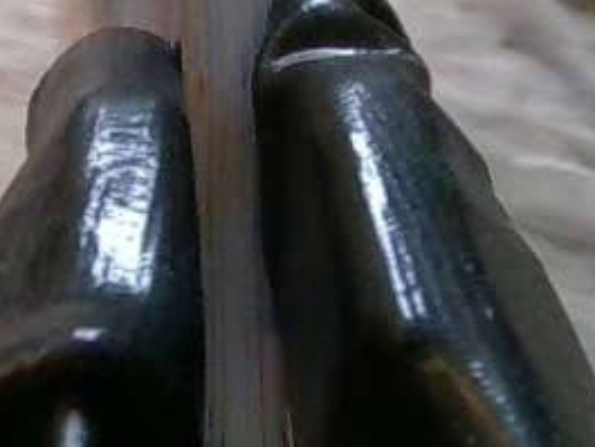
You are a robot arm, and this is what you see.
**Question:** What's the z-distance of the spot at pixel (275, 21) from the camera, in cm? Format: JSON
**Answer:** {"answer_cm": 8.4}

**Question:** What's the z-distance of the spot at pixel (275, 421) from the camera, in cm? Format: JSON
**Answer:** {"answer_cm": 9.7}

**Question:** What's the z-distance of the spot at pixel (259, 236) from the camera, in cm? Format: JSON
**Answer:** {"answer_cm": 8.8}

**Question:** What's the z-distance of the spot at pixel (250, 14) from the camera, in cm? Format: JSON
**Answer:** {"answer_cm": 8.4}

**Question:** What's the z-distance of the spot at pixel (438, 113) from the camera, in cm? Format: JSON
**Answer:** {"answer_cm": 7.7}

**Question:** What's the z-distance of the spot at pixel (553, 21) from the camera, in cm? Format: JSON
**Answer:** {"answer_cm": 31.9}

